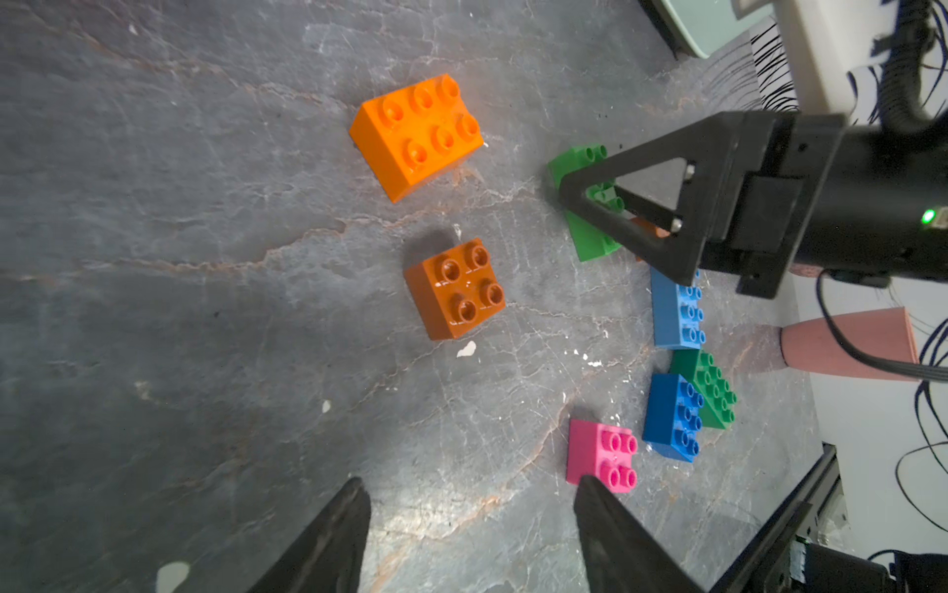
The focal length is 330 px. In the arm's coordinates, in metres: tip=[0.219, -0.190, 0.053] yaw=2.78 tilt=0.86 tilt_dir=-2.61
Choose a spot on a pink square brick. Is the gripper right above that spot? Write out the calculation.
Pink square brick: at (599, 452)
Going straight down, the gripper lands at: (401, 452)
Error right in the picture ≈ 0.100 m
Error up in the picture ≈ -0.011 m
Picture right, in the arm's axes = (cos(yaw), sin(yaw)) = (cos(2.78), sin(2.78)) = (-0.935, 0.354)
Picture up, in the arm's axes = (-sin(yaw), cos(yaw)) = (-0.354, -0.935)
Move = error right × picture right + error up × picture up = 0.100 × (-0.935, 0.354) + (-0.011) × (-0.354, -0.935) = (-0.090, 0.046) m
Target = tip + move = (0.219, -0.190) + (-0.090, 0.046) = (0.129, -0.144) m
Length of the move = √((-0.090)² + 0.046²) = 0.101 m
Lined up (within 0.02 m)? 0.101 ≥ 0.02, so no
